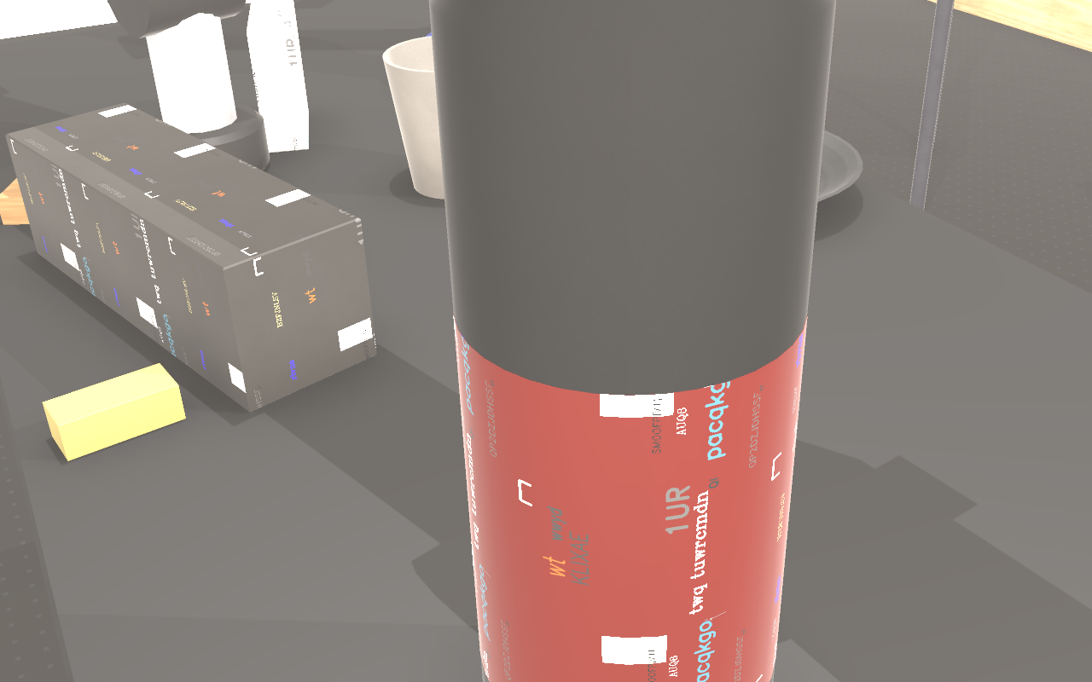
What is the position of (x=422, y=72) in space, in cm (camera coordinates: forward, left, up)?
(69.3, 7.2, 15.6)

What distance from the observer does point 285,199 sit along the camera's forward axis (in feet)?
1.858

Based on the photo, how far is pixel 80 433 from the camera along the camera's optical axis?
1.678 feet

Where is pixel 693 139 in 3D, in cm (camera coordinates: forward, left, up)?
(23.3, -2.9, 3.9)

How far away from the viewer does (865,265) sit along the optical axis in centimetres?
65.0

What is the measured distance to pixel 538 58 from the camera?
0.229m

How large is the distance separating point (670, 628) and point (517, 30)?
15.3 centimetres

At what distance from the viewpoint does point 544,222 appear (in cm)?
24.6

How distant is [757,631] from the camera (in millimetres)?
317

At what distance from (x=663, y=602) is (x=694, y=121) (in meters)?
0.123

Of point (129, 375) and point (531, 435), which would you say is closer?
point (531, 435)

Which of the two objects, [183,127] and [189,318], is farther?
[183,127]

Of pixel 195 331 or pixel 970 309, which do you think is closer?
pixel 195 331

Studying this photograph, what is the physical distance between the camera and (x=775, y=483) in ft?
0.969

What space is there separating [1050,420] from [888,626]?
15.8 centimetres

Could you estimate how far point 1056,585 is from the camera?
429mm

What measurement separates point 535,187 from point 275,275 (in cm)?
30.4
